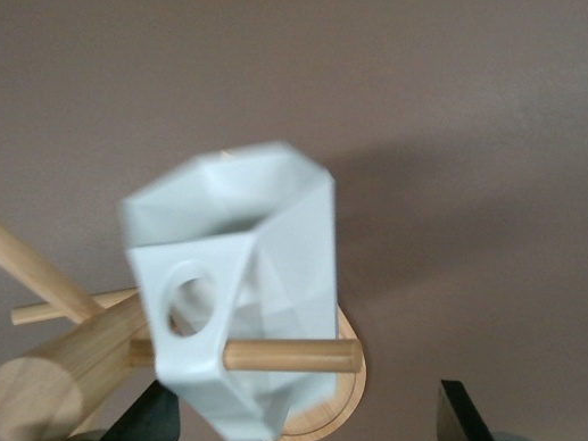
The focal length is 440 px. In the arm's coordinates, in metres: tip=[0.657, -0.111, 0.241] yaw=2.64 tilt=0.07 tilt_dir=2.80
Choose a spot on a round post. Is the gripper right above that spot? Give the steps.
Round post: pixel (36, 389)
Spot straight below the gripper: (307, 404)
Offset right in the picture ≈ -0.073 m
Offset up in the picture ≈ 0.027 m
Picture right, in the arm's axes = (cos(yaw), sin(yaw)) = (cos(2.64), sin(2.64)) = (-0.877, 0.481)
Picture up, in the arm's axes = (-sin(yaw), cos(yaw)) = (-0.481, -0.877)
Move = offset right × picture right + offset up × picture up = -0.073 × (-0.877, 0.481) + 0.027 × (-0.481, -0.877) = (0.051, -0.059) m
New position = tip + move = (0.657, -0.111) + (0.051, -0.059) = (0.708, -0.170) m
Length of the move = √(0.051² + (-0.059)²) = 0.078 m
Lined up (within 0.02 m)? 0.078 ≥ 0.02, so no
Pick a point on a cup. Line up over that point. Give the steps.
Cup: pixel (253, 292)
Spot straight below the gripper: (307, 404)
Offset right in the picture ≈ -0.018 m
Offset up in the picture ≈ 0.046 m
Picture right, in the arm's axes = (cos(yaw), sin(yaw)) = (cos(2.64), sin(2.64)) = (-0.877, 0.481)
Picture up, in the arm's axes = (-sin(yaw), cos(yaw)) = (-0.481, -0.877)
Move = offset right × picture right + offset up × picture up = -0.018 × (-0.877, 0.481) + 0.046 × (-0.481, -0.877) = (-0.006, -0.049) m
New position = tip + move = (0.657, -0.111) + (-0.006, -0.049) = (0.651, -0.160) m
Length of the move = √((-0.006)² + (-0.049)²) = 0.049 m
Lined up to begin with (within 0.02 m)? 0.049 ≥ 0.02, so no
